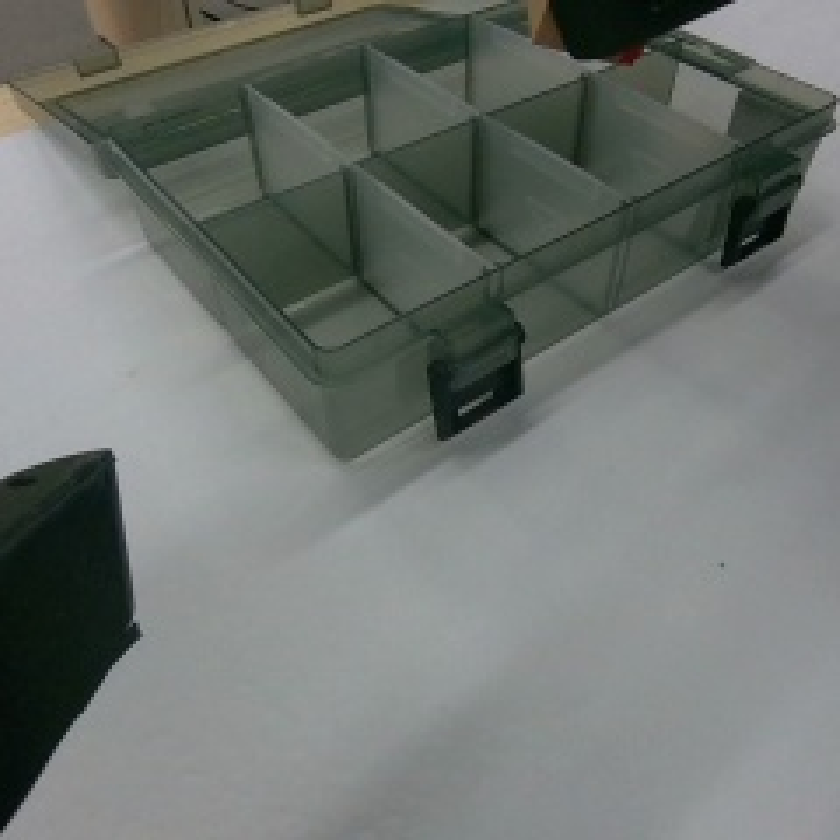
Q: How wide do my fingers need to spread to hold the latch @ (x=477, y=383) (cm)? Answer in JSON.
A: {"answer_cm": 2.7}
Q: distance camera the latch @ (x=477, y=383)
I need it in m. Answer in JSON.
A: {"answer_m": 0.190}
